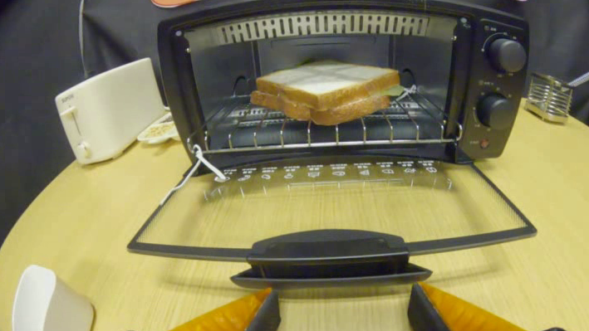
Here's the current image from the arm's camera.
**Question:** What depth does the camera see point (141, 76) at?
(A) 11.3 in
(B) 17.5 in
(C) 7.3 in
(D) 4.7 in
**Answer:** (B)

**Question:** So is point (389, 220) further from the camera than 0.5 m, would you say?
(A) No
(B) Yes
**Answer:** (A)

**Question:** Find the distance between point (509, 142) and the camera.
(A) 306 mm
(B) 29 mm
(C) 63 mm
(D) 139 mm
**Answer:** (A)

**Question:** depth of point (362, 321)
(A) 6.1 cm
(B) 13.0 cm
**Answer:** (B)

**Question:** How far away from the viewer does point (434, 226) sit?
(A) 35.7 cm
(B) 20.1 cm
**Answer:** (B)

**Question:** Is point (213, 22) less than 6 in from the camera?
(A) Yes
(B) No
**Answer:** (B)

